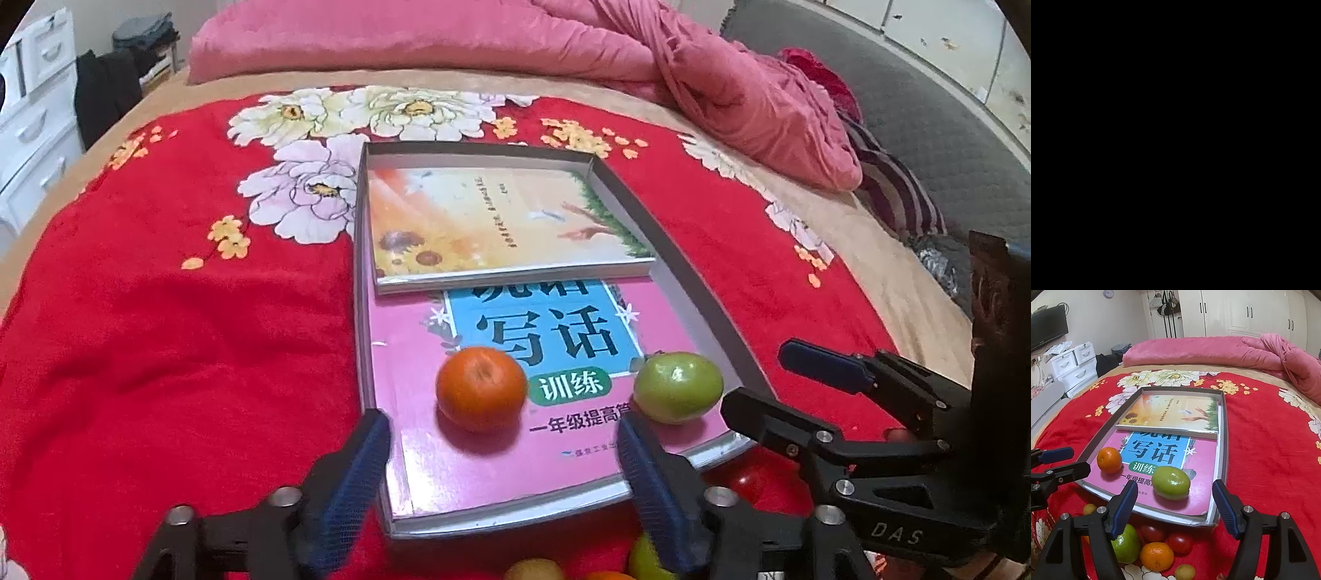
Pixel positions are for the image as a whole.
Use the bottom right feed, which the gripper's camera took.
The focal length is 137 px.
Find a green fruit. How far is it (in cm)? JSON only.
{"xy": [1171, 483], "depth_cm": 14.8}
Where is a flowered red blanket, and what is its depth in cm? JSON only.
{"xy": [1277, 457], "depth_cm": 18.7}
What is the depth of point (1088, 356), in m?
1.03
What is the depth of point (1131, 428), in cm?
26.1
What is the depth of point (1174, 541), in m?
0.12
